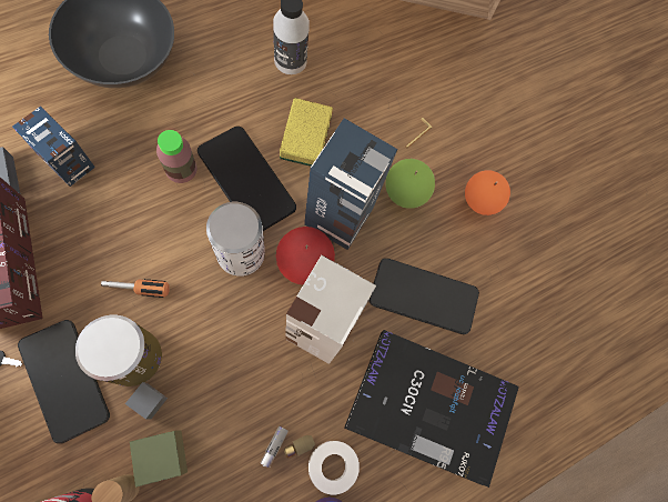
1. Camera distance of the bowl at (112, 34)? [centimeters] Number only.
90.8
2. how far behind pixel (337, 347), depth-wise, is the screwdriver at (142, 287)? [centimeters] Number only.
15.4
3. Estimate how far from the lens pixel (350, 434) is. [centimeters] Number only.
77.8
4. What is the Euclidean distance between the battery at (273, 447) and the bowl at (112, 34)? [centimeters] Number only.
64.7
